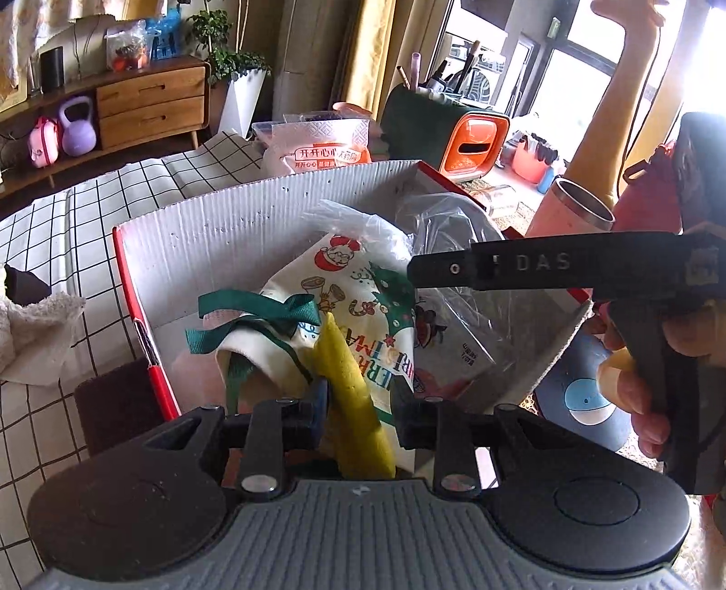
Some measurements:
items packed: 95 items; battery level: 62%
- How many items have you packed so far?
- I have packed 95 items.
- Along the viewing direction, how far away is the Christmas-print cloth bag located at (x=363, y=282)? (Unit: centimeters)
- It's roughly 22.4 centimeters from the lens.
- depth check: the white corrugated box located at (x=218, y=236) beyond pixel (x=220, y=75)?
- nope
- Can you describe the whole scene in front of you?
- I'm looking down into an open box with a pale corrugated inside and red edges, which holds a Christmas-print bag with a green ribbon and some clear plastic. A yellow pointed object is between my black jaws, and a hand at the right holds a black device marked DAS. Behind the box are a grid-patterned cover, a wooden cabinet, a potted plant and bright windows.
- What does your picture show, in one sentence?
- It shows a black gripper over an open box of bags and plastic wrapping in a cluttered, sunlit room, with a hand holding another black device on the right.
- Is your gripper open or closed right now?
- My gripper is partly open, with a gap between its two jaws.
- Work out how far pixel (x=170, y=199) is from the white corrugated box located at (x=218, y=236). (Unit: centimeters)
- My estimate is 20.1 centimeters.
